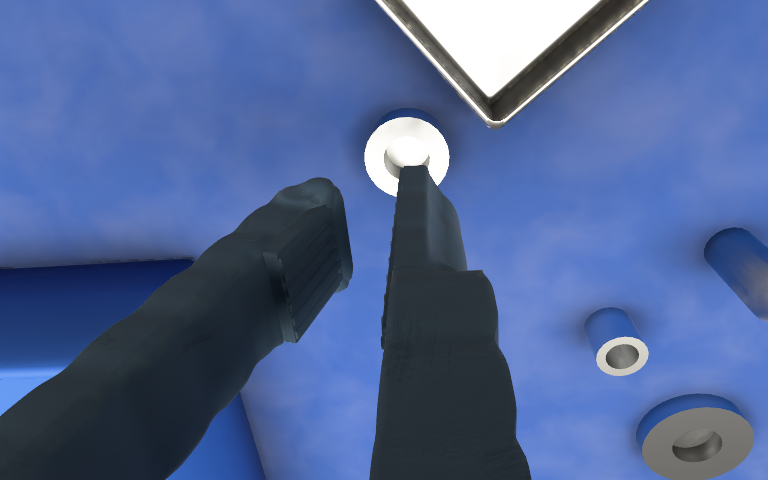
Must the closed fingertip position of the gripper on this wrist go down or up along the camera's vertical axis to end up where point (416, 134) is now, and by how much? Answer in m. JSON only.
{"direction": "up", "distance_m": 0.041}

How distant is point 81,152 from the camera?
11.71 inches

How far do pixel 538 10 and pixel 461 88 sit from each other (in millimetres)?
54

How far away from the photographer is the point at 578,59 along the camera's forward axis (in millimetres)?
222

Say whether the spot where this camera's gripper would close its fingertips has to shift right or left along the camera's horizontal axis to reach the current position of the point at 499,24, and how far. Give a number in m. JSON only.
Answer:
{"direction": "right", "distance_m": 0.047}

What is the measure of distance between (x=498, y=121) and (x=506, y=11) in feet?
0.17

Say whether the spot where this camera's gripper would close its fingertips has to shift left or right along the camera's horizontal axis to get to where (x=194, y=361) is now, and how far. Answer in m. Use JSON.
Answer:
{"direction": "left", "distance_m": 0.050}

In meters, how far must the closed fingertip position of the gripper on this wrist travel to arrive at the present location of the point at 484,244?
0.12

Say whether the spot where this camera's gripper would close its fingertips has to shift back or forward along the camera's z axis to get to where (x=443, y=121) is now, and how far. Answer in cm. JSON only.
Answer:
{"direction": "forward", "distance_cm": 8.1}

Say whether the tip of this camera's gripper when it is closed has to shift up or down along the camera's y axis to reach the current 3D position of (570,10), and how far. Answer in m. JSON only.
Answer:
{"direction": "up", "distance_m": 0.094}

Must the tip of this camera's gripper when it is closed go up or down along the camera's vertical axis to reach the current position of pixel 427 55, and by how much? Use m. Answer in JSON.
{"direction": "up", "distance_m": 0.068}

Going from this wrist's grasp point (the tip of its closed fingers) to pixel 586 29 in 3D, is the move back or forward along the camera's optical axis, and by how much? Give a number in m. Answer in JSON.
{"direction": "forward", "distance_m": 0.041}

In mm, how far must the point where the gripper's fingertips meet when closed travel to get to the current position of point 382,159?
80

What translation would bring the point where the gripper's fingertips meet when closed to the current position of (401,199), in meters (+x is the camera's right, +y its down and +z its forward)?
(-0.001, -0.002, -0.034)

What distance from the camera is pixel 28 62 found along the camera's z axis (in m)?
0.28

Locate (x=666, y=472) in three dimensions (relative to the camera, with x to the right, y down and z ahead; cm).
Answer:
(19.0, 15.7, 36.2)

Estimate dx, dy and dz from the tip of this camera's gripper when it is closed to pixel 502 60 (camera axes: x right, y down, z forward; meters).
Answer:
(0.050, -0.075, 0.061)

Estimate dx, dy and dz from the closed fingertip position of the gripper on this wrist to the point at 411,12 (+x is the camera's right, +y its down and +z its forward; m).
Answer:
(0.006, -0.095, 0.054)

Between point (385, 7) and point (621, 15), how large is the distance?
94 millimetres

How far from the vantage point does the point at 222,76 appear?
0.892ft
